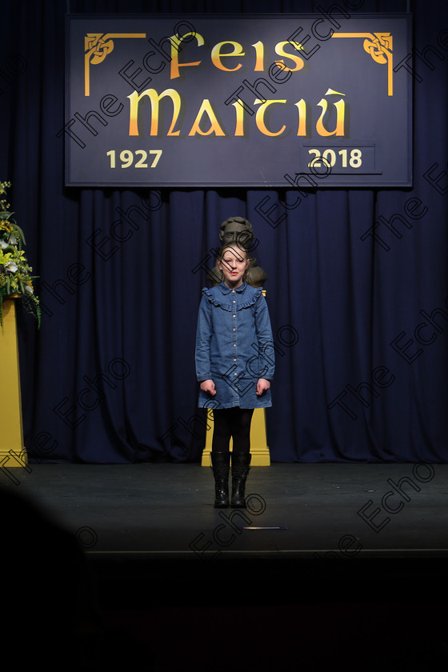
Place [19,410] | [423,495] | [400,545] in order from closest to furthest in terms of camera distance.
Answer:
[400,545] → [423,495] → [19,410]

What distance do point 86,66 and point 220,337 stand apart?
243 centimetres

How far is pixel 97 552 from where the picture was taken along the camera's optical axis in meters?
2.78

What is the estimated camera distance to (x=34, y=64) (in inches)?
204

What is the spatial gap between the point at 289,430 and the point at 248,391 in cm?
166

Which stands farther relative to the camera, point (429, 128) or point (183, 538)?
point (429, 128)

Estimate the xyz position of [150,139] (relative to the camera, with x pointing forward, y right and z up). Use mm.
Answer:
(5164, -460, 1235)

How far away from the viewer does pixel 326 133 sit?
5.16 metres

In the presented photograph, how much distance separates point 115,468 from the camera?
493 cm

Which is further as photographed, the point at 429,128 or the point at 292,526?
the point at 429,128

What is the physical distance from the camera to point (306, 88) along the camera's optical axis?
5160 millimetres

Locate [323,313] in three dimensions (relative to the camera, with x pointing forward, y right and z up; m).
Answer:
(5.18, 0.63, 0.14)

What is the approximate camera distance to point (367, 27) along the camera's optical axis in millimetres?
5180

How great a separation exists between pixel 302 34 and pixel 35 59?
5.55 feet

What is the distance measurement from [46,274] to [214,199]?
1160mm

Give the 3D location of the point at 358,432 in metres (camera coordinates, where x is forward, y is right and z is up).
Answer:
(5.16, 0.85, -0.61)

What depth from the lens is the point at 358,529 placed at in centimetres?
327

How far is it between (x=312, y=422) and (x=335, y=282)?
0.90 m

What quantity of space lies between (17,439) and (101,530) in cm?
182

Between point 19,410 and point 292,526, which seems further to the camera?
point 19,410

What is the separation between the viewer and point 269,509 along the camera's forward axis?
145 inches

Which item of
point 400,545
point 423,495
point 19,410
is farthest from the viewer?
point 19,410

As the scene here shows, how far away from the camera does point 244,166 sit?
16.8 feet
